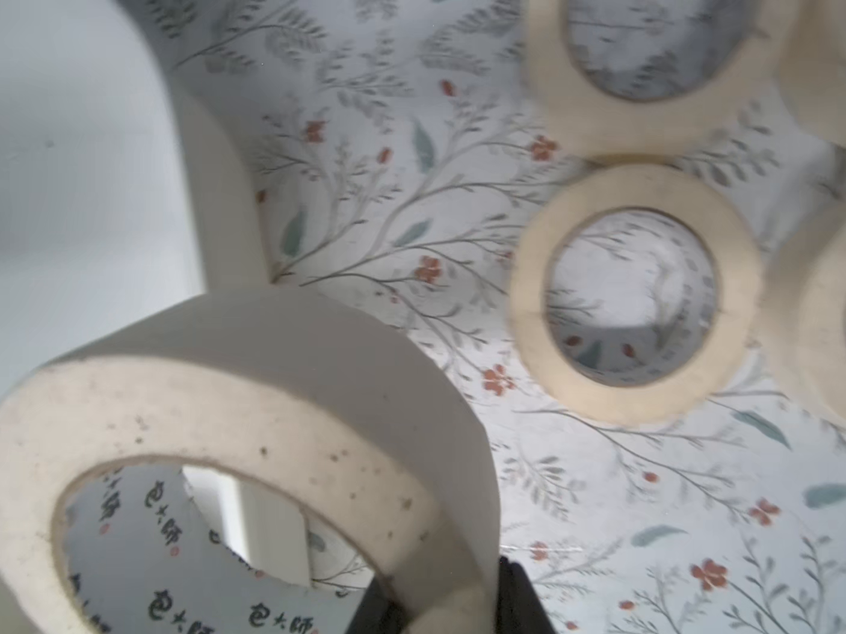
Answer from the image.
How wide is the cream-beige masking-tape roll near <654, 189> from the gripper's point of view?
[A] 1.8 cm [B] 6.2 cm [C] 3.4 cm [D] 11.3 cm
D
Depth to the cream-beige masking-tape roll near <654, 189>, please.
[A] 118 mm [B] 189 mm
B
